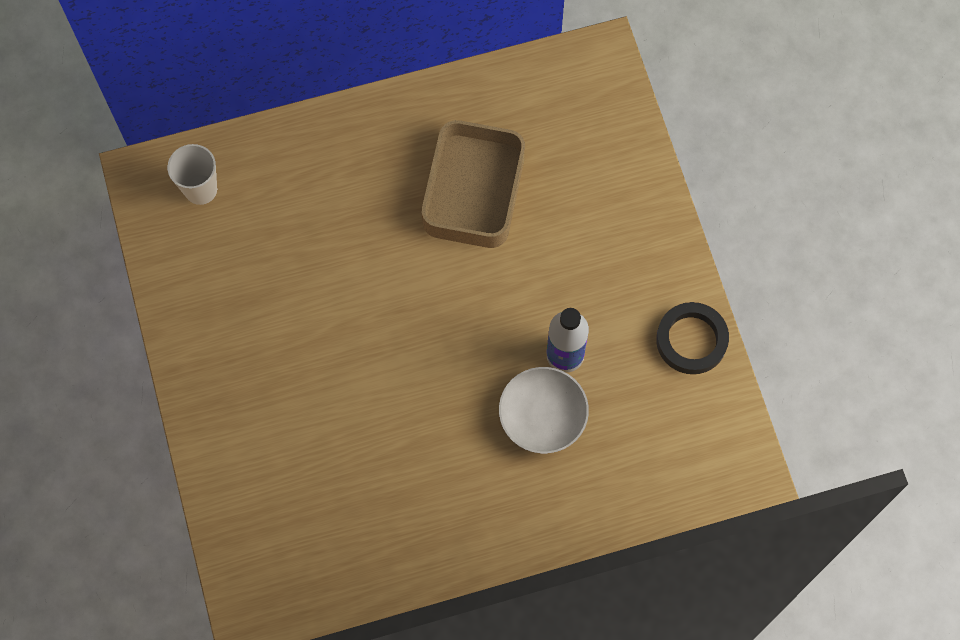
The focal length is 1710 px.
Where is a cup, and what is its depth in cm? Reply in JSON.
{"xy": [194, 173], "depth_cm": 273.2}
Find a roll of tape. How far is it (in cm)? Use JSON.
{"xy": [710, 320], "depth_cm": 264.0}
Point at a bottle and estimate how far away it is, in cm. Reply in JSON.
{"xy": [567, 340], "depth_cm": 250.8}
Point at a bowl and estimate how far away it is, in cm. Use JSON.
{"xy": [543, 410], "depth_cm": 261.1}
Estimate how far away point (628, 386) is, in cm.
262.8
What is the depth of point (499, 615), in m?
2.109
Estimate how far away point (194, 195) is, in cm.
267.7
